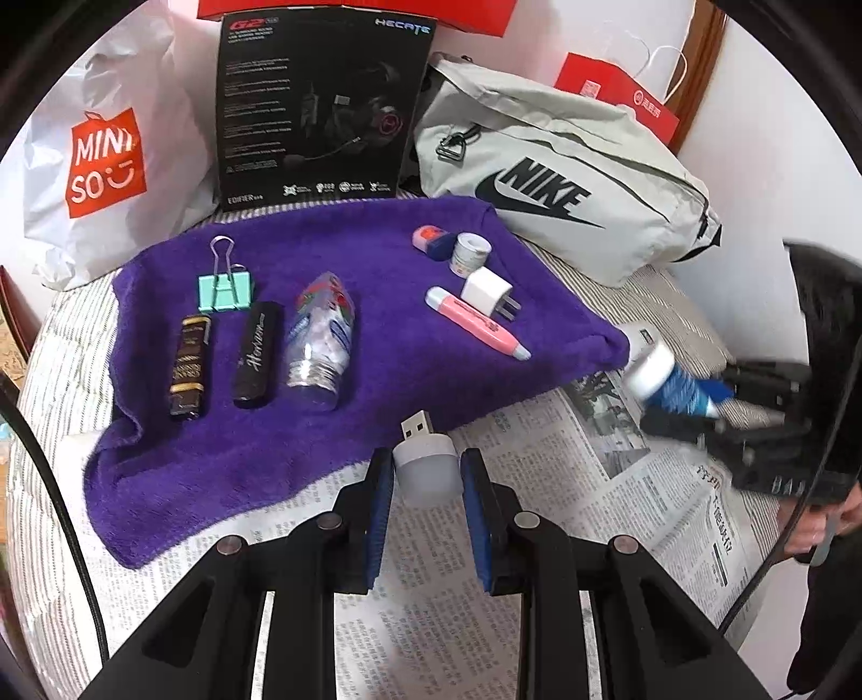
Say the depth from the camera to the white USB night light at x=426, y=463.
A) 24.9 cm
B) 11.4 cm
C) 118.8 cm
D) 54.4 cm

B

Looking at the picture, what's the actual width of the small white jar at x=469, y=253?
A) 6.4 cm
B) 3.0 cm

B

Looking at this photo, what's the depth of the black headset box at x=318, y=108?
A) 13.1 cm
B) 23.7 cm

B

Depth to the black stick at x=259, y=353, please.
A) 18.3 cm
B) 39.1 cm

A

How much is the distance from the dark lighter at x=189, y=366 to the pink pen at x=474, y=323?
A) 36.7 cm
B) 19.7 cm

B

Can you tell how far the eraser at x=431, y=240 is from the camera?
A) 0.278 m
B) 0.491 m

A

